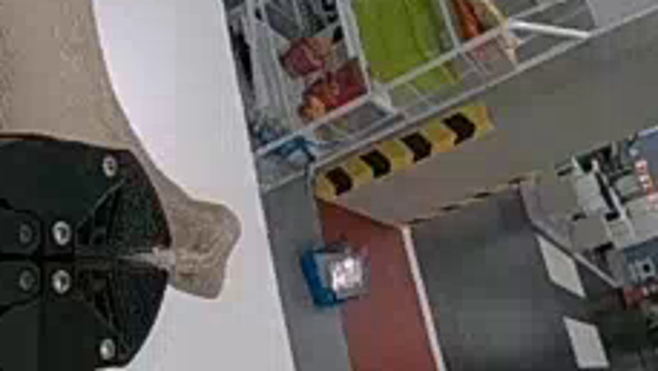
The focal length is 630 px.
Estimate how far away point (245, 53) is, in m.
2.299
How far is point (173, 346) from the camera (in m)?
0.590
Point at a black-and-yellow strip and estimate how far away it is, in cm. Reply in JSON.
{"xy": [466, 125], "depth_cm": 242.1}
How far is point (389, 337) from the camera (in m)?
2.890
